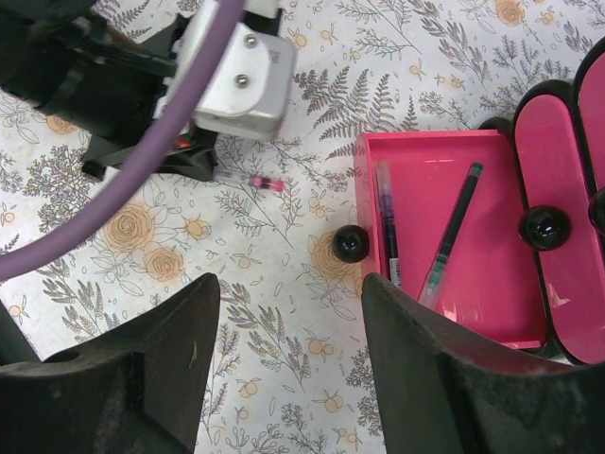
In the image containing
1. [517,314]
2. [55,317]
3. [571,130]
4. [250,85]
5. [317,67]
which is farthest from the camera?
[317,67]

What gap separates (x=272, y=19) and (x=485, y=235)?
0.259 m

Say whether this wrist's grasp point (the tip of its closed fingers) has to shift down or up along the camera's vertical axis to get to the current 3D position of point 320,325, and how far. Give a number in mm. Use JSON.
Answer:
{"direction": "down", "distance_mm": 61}

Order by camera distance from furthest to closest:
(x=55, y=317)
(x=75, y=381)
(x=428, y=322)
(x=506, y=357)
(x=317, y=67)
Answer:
(x=317, y=67) → (x=55, y=317) → (x=428, y=322) → (x=506, y=357) → (x=75, y=381)

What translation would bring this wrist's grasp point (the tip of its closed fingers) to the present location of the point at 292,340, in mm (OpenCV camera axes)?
(-4, 71, 180)

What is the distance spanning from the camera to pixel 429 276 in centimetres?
33.8

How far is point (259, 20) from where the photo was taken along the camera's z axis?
0.183 m

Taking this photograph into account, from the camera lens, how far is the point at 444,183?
0.356 m

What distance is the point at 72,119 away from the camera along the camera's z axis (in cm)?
21.0

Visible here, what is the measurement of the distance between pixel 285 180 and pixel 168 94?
15.4 centimetres

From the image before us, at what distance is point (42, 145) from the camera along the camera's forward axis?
0.324m

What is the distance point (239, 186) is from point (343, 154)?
0.312 ft

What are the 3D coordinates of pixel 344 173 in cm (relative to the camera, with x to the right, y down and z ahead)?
(3.6, -4.6, 35.7)

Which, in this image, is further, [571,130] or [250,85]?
[571,130]

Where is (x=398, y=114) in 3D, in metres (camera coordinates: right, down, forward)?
(0.086, -0.101, 0.373)

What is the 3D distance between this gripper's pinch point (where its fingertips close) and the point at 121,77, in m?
0.143

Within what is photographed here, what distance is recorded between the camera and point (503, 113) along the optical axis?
0.389 metres

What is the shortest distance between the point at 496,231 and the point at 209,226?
243 millimetres

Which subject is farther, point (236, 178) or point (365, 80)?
point (365, 80)

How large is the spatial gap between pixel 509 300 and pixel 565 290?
73mm

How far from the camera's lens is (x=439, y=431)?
7.2cm

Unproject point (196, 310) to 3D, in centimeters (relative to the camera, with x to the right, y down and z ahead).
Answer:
(-3.0, 2.3, 11.4)

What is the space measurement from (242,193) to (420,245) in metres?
0.155

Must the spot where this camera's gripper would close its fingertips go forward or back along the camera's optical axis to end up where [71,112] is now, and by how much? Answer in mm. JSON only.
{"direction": "forward", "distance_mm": 55}

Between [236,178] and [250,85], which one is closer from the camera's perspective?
[250,85]

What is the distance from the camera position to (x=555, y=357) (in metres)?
0.300

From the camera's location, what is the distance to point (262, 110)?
17.7 cm
